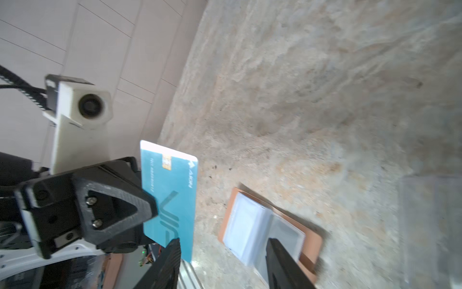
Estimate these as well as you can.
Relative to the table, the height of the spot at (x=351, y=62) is 0.000 m.
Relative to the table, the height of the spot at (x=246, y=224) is 0.016 m.
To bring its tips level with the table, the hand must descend 0.184 m.
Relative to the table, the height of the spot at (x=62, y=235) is 0.247 m.
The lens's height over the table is 0.261 m.
